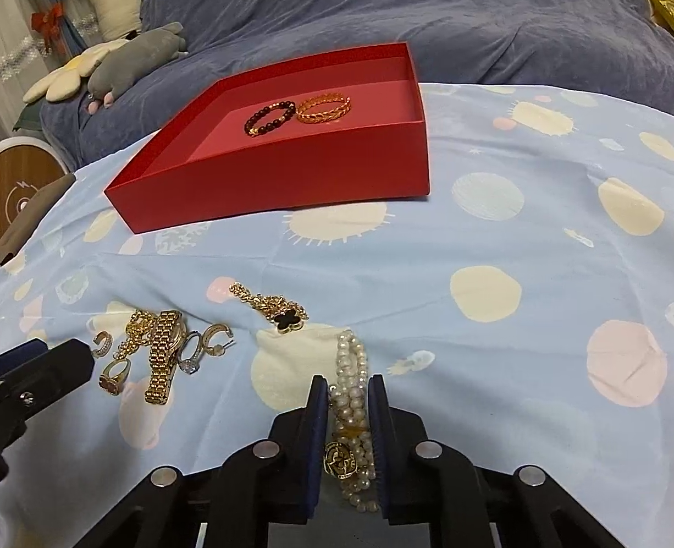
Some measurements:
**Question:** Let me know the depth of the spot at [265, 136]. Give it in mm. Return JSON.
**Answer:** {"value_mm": 315}

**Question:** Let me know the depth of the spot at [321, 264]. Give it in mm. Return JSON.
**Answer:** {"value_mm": 181}

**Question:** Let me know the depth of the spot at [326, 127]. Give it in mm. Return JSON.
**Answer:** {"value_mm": 294}

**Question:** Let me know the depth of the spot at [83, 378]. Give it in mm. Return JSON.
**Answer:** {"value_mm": 105}

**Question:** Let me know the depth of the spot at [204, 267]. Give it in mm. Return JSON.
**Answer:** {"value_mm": 197}

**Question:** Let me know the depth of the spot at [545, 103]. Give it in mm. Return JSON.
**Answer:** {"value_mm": 274}

